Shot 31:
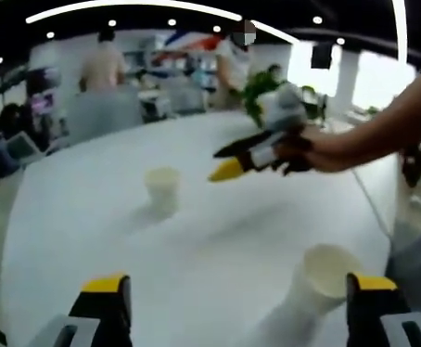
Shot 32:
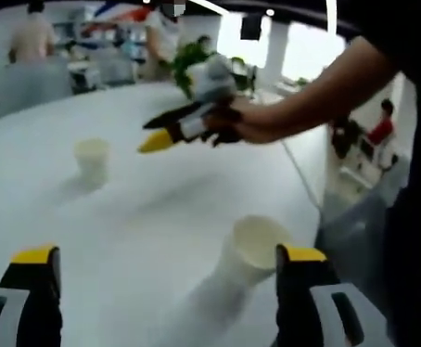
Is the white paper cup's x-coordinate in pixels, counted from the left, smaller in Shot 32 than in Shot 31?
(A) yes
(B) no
A
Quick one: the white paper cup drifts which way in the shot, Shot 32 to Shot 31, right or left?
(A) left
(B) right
B
